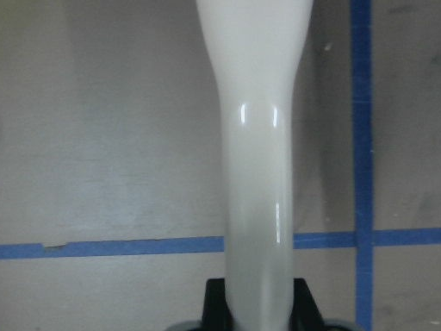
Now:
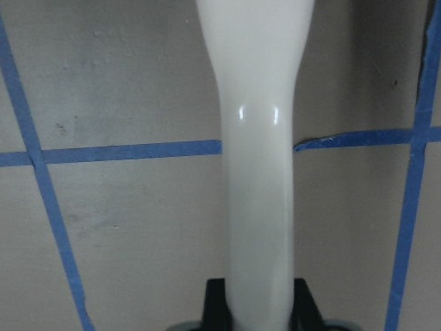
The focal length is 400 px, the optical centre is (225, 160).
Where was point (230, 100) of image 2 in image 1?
moved
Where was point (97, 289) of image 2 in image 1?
out of view
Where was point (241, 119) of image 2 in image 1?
moved
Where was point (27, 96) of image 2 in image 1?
[374, 169]
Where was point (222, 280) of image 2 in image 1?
on the gripper
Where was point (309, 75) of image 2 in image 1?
out of view
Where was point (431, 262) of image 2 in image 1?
out of view
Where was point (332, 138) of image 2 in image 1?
out of view
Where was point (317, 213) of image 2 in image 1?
out of view
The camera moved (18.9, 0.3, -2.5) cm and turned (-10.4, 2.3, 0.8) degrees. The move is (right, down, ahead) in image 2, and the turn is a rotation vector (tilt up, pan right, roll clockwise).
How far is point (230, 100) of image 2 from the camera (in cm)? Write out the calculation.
Match in image 1: it moved, so can't triangulate
Estimated depth ≈ 12.9 cm
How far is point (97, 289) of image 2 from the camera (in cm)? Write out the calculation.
Match in image 1: out of view, so can't triangulate
Estimated depth ≈ 30.6 cm
